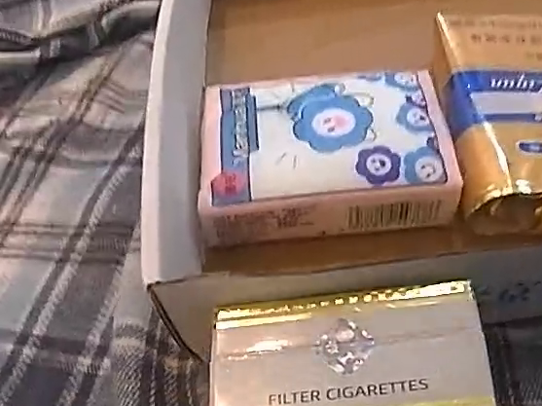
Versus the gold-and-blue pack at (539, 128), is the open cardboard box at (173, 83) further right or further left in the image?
left
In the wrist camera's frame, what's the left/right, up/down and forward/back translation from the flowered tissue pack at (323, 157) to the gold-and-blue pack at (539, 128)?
2.5 inches right, 0.5 inches up, 0.4 inches forward
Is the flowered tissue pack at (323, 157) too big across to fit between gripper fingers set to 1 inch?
yes
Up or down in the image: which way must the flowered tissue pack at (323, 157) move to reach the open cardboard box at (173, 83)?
up
